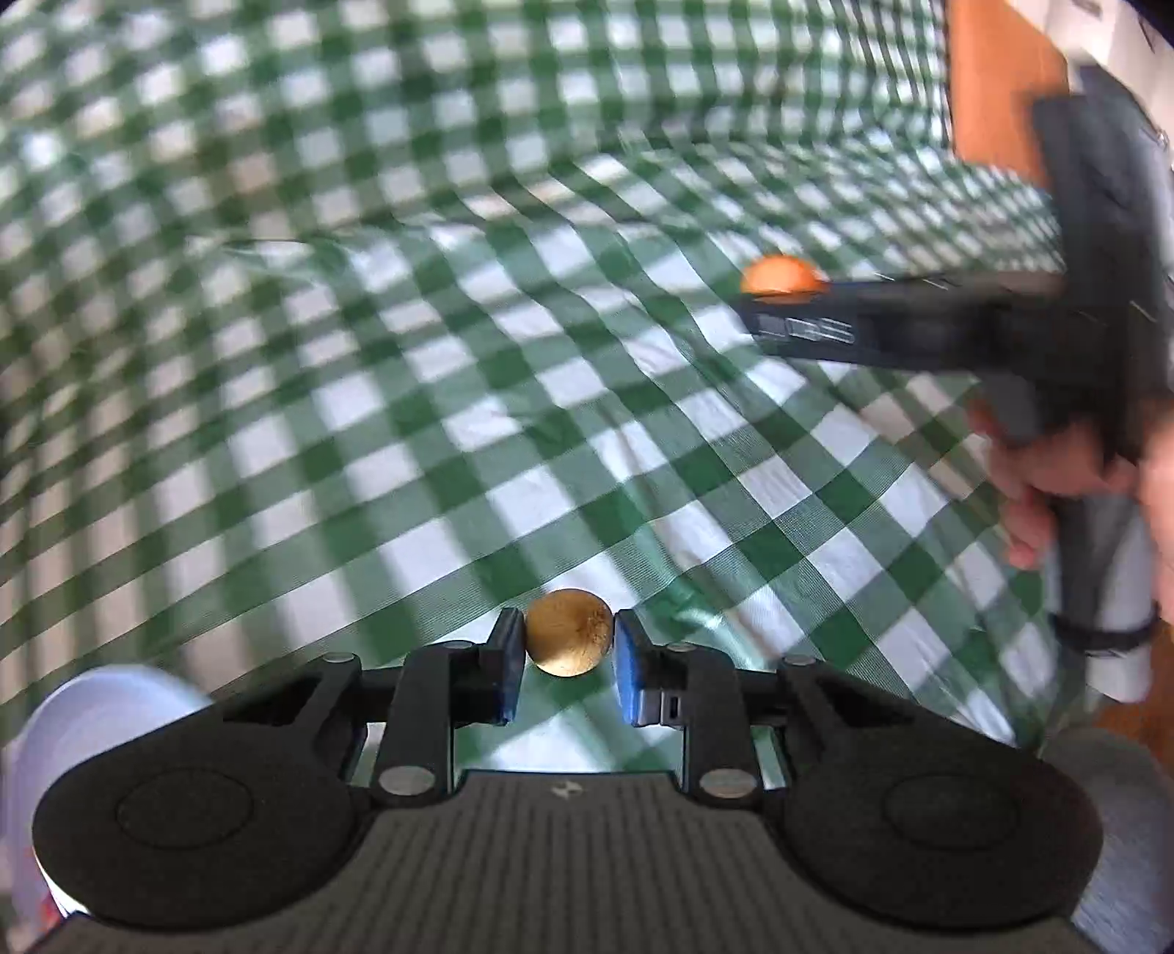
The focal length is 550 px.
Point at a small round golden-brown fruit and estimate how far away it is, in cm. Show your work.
Position in the image: (569, 624)
Edge pixels: (568, 588), (570, 676)
Apparent size = sqrt((570 - 568)^2 + (676 - 588)^2) = 88 px
Actual size ≈ 2.3 cm
Distance = focal length * actual size / apparent size = 550 * 2.3 / 88 = 14.4 cm
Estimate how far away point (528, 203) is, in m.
0.428
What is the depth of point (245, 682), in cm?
21.0
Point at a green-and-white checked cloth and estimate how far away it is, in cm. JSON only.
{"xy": [373, 346], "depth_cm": 32.6}
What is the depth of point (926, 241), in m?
0.439
